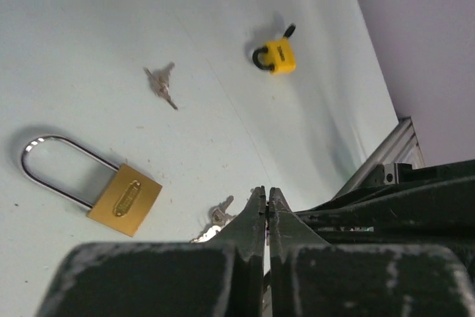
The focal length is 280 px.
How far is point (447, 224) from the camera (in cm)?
12.3
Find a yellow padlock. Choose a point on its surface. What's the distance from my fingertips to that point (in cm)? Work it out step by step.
Where the fingertips would meet: pixel (268, 195), depth ≈ 14.9 cm
Yellow padlock: pixel (278, 55), depth ≈ 40.2 cm
Ahead = object depth - fingertip depth = 40.2 - 14.9 = 25.3 cm
Right of the fingertips ≈ 1.1 cm
Down from the fingertips ≈ -16.5 cm
Total distance = sqrt(ahead^2 + right^2 + down^2) = sqrt(25.3^2 + 1.1^2 + (-16.5)^2) = 30.2 cm
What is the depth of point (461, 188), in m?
0.12
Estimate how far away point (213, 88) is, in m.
0.36
